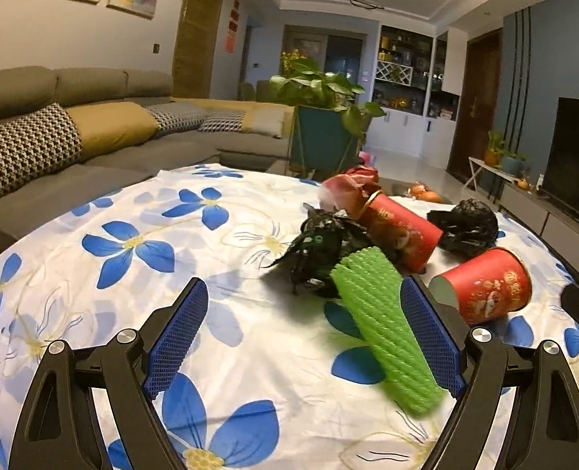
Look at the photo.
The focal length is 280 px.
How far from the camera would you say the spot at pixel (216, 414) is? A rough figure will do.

around 13 centimetres

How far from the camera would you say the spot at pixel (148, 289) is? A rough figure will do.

around 20 centimetres

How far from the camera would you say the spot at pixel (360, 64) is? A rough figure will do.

around 412 centimetres

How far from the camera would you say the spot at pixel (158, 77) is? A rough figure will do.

around 180 centimetres

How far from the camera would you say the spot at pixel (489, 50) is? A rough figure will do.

around 237 centimetres

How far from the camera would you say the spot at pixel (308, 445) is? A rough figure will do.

around 12 centimetres

